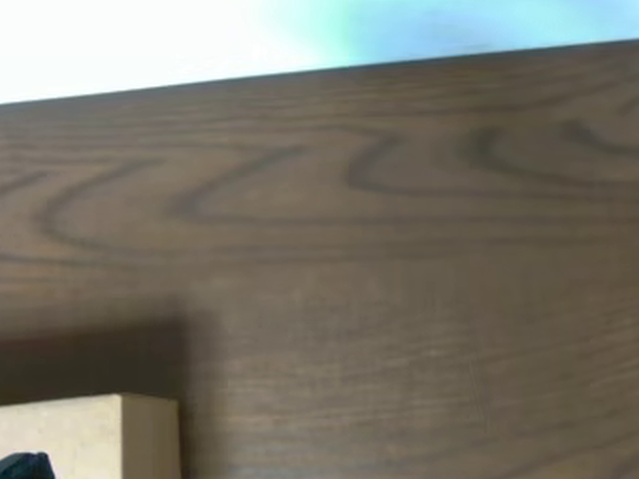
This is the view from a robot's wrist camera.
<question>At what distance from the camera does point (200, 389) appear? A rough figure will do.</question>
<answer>43 centimeters.</answer>
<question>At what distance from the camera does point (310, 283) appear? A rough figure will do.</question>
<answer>44 centimeters.</answer>
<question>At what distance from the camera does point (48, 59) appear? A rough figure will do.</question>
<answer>46 centimeters.</answer>
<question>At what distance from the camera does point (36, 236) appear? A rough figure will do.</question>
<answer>48 centimeters.</answer>
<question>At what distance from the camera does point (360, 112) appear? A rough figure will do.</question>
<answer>48 centimeters.</answer>
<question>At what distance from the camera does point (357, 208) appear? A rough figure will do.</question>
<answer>46 centimeters.</answer>
